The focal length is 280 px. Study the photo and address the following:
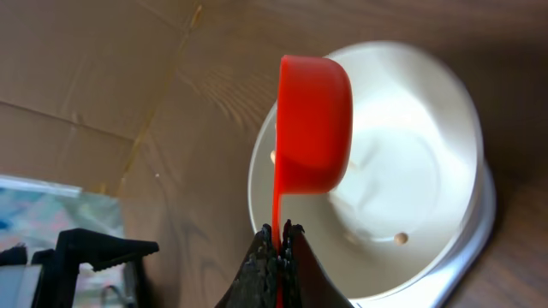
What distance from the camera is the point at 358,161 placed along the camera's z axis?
0.794ft

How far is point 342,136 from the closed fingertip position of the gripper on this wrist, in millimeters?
48

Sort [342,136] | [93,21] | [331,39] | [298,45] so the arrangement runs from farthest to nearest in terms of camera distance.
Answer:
[93,21] → [298,45] → [331,39] → [342,136]

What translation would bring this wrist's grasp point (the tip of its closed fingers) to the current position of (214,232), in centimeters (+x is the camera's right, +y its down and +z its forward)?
(-9.0, 9.2, 34.8)

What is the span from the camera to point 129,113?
2.801ft

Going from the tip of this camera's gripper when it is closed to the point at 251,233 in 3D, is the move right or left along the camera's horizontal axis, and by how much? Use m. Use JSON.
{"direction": "left", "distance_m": 0.027}

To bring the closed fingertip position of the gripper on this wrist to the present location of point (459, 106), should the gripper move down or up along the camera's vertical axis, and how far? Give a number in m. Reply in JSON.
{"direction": "up", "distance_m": 0.057}

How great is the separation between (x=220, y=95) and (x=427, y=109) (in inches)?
17.37

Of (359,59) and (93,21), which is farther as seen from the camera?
(93,21)

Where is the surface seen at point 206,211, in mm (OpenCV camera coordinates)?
(-110, 101, 475)

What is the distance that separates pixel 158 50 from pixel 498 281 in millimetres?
886

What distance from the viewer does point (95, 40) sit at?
0.731 metres

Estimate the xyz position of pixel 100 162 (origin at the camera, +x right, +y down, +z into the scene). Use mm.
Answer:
(-543, 30, 877)

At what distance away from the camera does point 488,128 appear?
20.9cm

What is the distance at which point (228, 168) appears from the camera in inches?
18.25

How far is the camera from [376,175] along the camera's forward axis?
0.228 m

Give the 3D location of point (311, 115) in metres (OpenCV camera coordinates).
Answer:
(0.014, -0.013, 0.096)

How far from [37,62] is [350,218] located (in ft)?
2.798

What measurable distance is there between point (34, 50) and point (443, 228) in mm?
914

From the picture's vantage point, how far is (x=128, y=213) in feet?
2.586

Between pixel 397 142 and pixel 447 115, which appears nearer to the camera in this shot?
pixel 447 115

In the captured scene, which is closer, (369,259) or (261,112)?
(369,259)

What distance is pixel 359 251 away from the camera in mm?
213

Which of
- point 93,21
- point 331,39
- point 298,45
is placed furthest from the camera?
point 93,21

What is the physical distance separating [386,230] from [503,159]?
0.097 meters

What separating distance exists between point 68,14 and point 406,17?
0.782 meters

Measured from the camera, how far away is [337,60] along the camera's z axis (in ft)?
0.669
